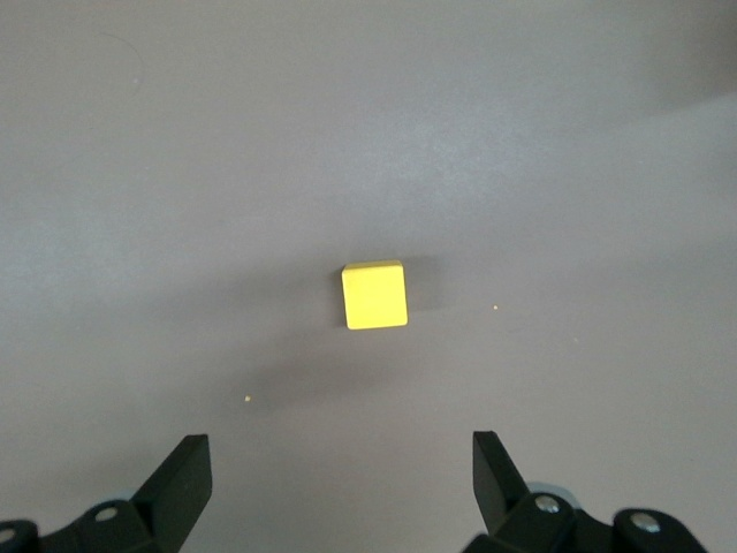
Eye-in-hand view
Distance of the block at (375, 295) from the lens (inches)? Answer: approx. 14.0in
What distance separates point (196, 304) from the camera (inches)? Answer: approx. 16.0in
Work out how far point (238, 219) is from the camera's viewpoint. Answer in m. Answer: approx. 0.394m
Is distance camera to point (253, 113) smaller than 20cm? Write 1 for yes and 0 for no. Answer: 0
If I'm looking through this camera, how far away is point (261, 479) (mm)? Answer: approx. 430mm
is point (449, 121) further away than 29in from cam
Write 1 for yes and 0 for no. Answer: 0
